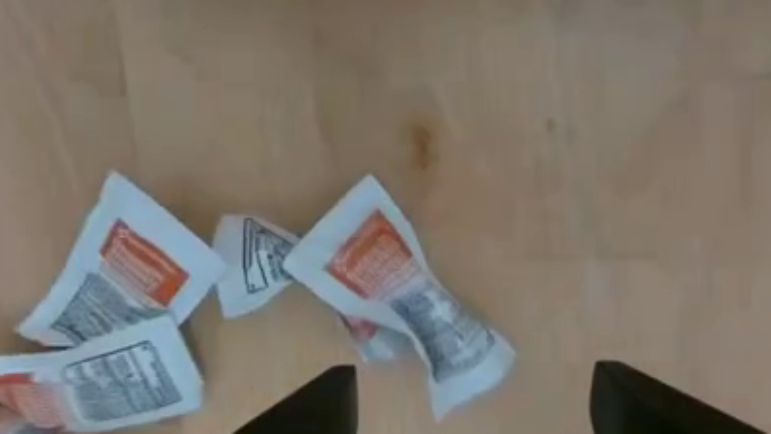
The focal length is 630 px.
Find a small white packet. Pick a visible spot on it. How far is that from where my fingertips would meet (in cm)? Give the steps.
Where the fingertips would meet: pixel (474, 386), depth ≈ 10.9 cm
Small white packet: pixel (359, 259), depth ≈ 15.7 cm
Forward = object depth − fingertip depth = 15.7 − 10.9 = 4.8 cm
Right of the fingertips ≈ -2.4 cm
Down from the fingertips ≈ -2.3 cm
Distance = √(forward² + right² + down²) = √(4.8² + (-2.4)² + (-2.3)²) = 5.8 cm
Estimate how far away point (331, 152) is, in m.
0.16
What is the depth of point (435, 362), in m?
0.16
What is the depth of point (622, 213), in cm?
16.3
